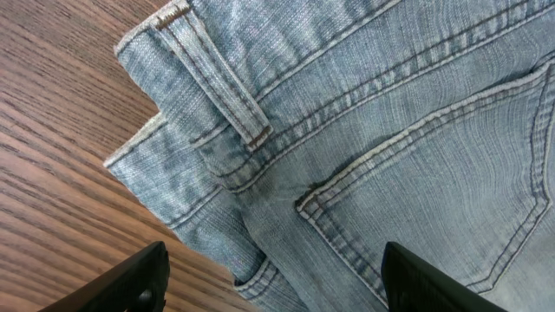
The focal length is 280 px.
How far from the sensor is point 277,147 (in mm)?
108

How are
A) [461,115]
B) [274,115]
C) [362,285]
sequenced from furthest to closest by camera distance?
[362,285], [461,115], [274,115]

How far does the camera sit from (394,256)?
0.284 feet

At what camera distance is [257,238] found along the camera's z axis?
4.80 inches

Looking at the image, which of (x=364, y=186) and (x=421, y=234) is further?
(x=421, y=234)

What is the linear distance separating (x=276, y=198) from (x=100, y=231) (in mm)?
89

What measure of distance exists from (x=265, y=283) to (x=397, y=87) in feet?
0.355

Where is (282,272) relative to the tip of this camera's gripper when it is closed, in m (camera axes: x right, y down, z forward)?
(0.003, 0.021, 0.038)

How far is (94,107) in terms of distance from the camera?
11.7cm

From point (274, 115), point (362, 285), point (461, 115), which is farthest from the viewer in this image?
point (362, 285)

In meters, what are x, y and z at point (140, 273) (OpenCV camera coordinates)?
(-0.038, 0.032, 0.076)

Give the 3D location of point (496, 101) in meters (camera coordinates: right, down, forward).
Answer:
(0.097, -0.025, 0.124)

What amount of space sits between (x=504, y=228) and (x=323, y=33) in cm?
16.2

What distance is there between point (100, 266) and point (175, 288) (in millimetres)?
40

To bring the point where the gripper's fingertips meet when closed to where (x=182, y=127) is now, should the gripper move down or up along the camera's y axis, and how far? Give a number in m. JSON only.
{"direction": "up", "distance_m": 0.043}

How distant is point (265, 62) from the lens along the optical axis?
94 millimetres

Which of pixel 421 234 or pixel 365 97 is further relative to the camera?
pixel 421 234

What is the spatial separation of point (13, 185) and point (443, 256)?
0.220m

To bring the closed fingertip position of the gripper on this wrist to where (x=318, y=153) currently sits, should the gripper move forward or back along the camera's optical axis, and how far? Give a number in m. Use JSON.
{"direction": "forward", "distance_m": 0.023}

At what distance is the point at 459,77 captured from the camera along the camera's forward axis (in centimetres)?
11.3

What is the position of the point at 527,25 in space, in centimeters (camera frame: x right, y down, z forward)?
(9.6, -5.1, 10.8)

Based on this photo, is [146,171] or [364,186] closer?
[146,171]

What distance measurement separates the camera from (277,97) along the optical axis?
0.333 ft

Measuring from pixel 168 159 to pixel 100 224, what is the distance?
0.056 meters

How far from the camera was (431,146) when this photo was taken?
13.4cm

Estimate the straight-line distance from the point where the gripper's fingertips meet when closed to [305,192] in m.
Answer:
0.039

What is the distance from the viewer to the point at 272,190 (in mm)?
116
